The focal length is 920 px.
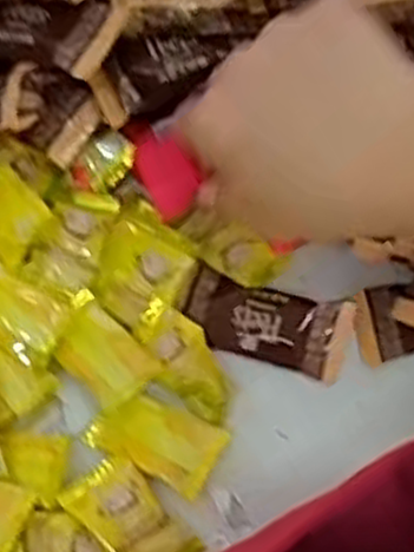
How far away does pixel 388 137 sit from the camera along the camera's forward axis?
32.3cm

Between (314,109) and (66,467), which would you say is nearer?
(314,109)

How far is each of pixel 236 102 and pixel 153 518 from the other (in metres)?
0.17

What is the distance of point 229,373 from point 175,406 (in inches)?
1.11

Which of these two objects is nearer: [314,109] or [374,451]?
[314,109]

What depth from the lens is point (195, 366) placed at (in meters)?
0.40

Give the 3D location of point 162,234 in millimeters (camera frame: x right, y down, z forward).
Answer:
(-19, -18, 408)

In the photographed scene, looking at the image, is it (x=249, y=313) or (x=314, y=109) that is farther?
(x=249, y=313)

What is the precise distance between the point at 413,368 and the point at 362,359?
0.92 inches

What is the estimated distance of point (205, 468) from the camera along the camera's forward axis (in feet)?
1.27

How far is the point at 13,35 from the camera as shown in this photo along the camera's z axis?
41.7 centimetres

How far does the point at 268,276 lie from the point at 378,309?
0.174 ft

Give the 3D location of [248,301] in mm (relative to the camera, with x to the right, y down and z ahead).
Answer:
(19, 12, 412)

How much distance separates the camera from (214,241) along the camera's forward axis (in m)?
0.43

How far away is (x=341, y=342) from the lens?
1.346 feet

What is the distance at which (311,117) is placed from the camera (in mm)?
329

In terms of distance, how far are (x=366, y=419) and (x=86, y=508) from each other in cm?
12.8

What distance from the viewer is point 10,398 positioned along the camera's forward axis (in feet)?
1.33

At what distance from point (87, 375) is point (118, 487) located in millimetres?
54

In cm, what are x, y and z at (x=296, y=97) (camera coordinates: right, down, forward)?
(3.2, -6.2, 33.0)

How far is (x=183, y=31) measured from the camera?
1.360ft
